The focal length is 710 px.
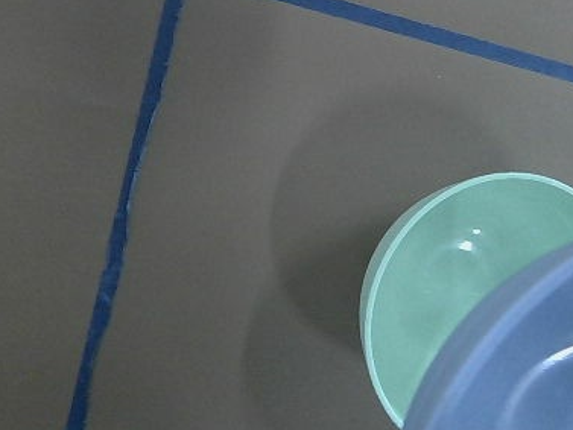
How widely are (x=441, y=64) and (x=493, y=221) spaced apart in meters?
0.094

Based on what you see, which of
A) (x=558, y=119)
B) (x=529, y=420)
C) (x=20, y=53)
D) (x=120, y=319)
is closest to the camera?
(x=529, y=420)

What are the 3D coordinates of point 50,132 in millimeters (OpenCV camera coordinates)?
(-119, -42, 365)

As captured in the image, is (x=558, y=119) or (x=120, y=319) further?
(x=558, y=119)

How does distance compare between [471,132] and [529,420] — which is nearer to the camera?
[529,420]

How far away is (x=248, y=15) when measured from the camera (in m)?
0.375

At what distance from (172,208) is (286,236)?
6.4 centimetres

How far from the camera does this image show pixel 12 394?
0.379 metres

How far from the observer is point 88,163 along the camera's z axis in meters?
0.370

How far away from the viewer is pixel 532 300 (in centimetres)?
17.1

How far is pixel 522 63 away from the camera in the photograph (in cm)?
40.5

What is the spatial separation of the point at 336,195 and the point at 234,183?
57mm

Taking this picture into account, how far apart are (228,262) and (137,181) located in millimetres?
65

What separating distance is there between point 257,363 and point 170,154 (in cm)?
12.5

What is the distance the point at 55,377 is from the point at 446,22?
0.940 feet

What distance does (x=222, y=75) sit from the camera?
0.376m

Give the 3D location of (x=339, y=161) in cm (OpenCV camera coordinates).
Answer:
(3.0, -3.0, 39.4)

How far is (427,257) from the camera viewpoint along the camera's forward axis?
1.293 feet

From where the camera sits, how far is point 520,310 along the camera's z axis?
0.171 meters

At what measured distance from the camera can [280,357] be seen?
40.2 cm

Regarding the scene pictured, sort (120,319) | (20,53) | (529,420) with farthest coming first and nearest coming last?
(120,319), (20,53), (529,420)

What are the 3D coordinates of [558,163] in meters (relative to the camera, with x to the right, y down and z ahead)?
(0.165, -0.031, 0.418)
